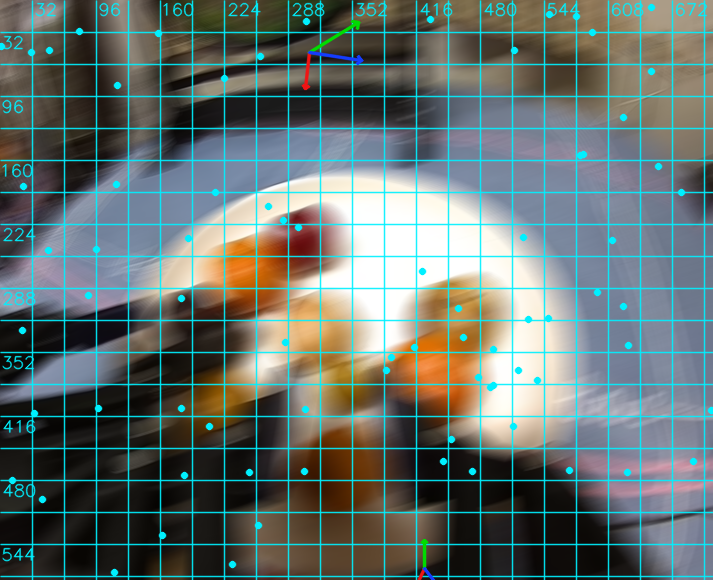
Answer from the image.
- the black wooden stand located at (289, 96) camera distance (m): 0.35
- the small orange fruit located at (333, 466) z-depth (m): 0.11
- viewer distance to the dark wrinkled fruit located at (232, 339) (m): 0.17
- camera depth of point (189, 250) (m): 0.21
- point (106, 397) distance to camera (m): 0.08
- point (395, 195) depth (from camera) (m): 0.24
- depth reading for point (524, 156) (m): 0.30
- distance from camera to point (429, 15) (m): 0.66
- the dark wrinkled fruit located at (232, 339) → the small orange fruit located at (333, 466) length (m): 0.09
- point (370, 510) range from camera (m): 0.13
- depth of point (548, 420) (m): 0.12
